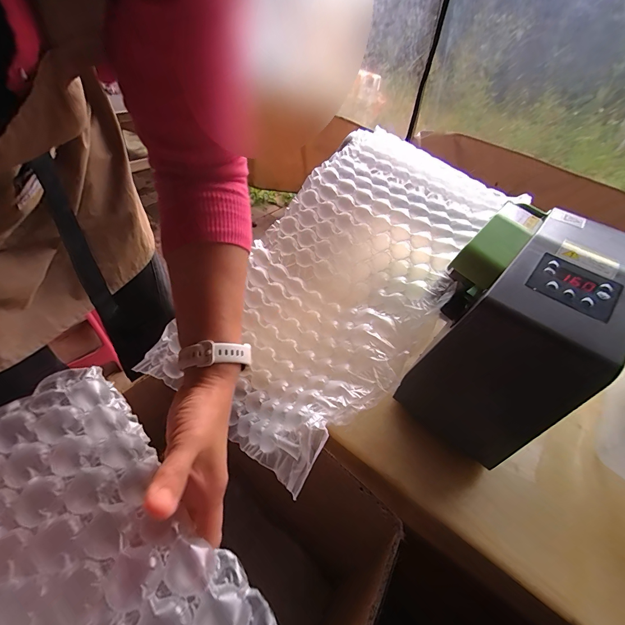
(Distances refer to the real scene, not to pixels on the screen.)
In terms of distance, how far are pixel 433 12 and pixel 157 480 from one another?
1.41 metres

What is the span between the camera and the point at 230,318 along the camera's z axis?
10.93 inches

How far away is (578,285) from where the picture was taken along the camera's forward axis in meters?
0.35

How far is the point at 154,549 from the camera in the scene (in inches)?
8.61

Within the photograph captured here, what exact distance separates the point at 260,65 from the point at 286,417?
6.333 feet

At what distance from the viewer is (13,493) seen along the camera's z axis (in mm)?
241

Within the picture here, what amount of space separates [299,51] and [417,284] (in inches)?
64.78

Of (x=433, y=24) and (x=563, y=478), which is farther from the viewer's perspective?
(x=433, y=24)

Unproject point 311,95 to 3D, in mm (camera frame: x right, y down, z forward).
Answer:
(-7, -1077, 1598)

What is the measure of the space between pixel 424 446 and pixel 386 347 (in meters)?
0.19

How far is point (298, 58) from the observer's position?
156.9cm

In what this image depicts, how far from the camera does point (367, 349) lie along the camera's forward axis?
1.338 ft

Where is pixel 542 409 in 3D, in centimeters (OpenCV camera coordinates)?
(25.1, 10.6, 35.2)

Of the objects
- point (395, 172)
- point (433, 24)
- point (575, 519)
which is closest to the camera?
point (575, 519)

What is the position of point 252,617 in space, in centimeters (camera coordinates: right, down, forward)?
(-3.8, 19.4, 20.4)

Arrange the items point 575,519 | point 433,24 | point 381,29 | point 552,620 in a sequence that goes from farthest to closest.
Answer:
point 381,29 → point 433,24 → point 575,519 → point 552,620

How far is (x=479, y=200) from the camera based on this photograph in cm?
58.7

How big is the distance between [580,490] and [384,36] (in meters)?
1.44

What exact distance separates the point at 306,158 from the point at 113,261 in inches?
55.72

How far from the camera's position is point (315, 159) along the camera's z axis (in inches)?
64.49

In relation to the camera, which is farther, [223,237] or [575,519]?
[575,519]

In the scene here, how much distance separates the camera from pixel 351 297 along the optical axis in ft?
1.67
